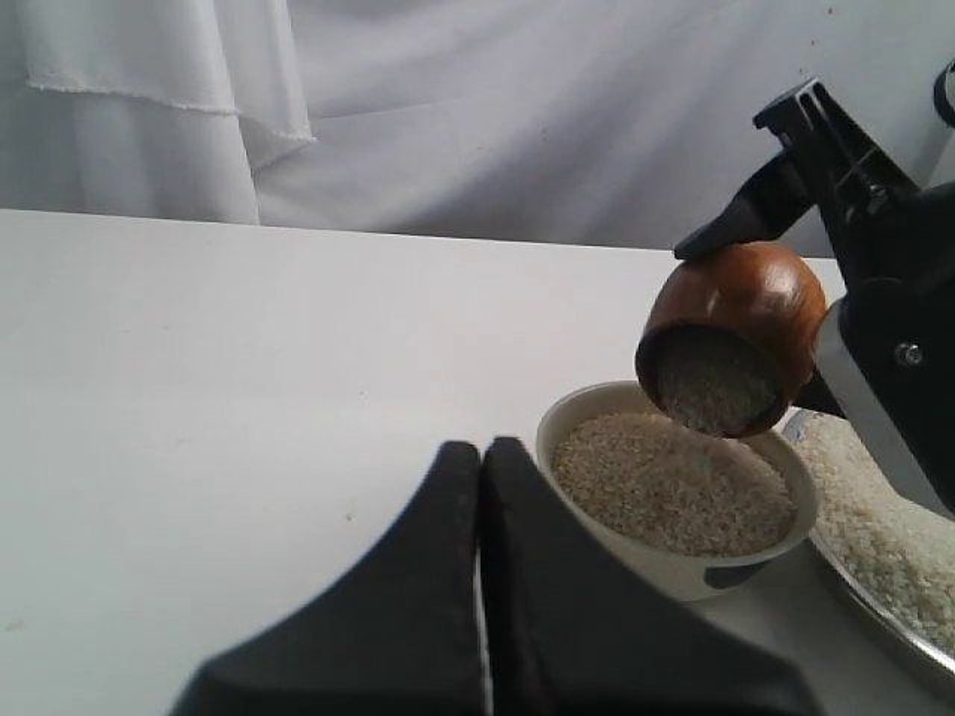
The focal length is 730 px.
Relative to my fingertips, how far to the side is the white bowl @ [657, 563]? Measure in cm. 7.6 cm to the right.
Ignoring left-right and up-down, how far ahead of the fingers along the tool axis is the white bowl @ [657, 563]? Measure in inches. 6.2 in.
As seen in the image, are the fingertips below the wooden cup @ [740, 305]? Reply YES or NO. YES.
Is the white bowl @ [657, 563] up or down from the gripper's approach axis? Down.
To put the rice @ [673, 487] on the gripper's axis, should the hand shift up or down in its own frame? Down.
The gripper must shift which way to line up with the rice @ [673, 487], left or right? Right.
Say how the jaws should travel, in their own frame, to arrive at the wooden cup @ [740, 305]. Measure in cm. 10.0 cm to the right; 2.0 cm down; 16.6 cm forward.
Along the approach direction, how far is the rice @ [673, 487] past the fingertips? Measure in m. 0.216 m.
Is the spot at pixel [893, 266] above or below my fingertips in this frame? Above.
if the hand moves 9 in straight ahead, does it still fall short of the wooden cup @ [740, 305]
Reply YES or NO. NO.
